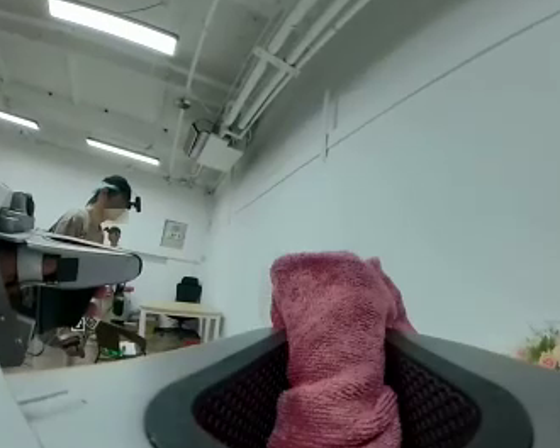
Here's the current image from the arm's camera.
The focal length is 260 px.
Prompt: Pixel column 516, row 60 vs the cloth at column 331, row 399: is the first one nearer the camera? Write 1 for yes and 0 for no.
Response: 0

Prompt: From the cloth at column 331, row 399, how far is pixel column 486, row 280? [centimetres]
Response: 84.9 centimetres.

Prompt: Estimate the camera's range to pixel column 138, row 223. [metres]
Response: 5.180 metres.

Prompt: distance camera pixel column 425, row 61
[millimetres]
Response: 1022 millimetres.

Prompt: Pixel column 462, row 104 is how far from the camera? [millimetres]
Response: 799 millimetres.

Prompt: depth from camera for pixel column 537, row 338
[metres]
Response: 0.388 metres.

